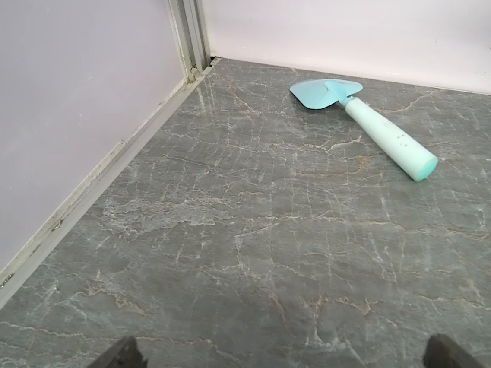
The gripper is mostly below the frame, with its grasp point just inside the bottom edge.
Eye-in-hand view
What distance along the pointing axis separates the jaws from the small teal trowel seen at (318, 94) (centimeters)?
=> 26.5
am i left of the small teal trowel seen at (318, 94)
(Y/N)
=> Y
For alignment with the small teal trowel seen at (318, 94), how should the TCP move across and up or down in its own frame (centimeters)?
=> right: 4.5 and up: 3.0
